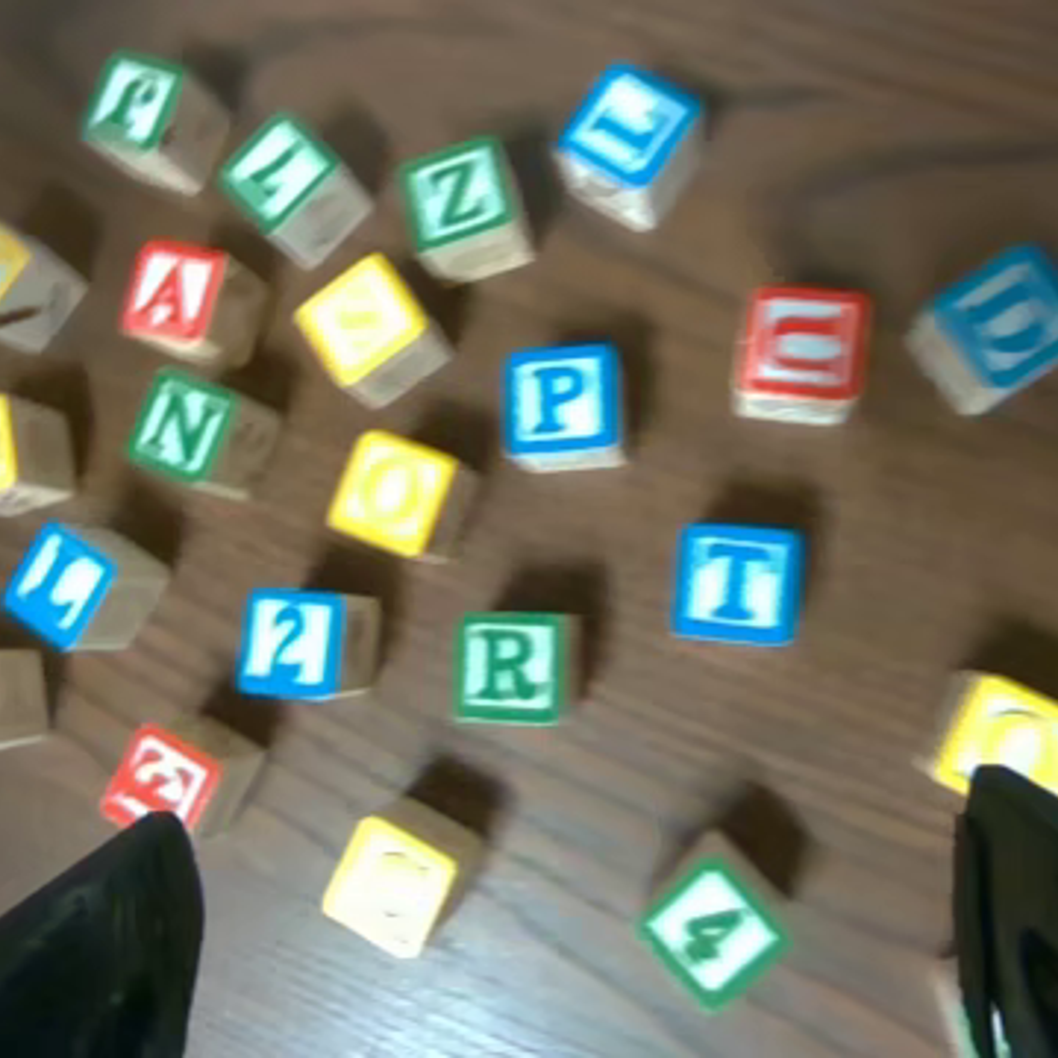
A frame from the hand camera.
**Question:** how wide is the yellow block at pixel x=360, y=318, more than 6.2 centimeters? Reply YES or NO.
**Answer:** NO

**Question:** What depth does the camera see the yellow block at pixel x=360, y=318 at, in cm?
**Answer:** The yellow block at pixel x=360, y=318 sits 28.2 centimeters from the camera.

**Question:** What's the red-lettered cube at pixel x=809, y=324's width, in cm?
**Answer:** The red-lettered cube at pixel x=809, y=324 is approximately 3.3 centimeters in width.

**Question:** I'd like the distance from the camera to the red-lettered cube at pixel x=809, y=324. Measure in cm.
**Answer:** Along the camera's viewing axis, the red-lettered cube at pixel x=809, y=324 is 25.6 centimeters out.

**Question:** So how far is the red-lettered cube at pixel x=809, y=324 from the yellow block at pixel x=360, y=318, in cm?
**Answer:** The red-lettered cube at pixel x=809, y=324 and the yellow block at pixel x=360, y=318 are 12.9 centimeters apart.

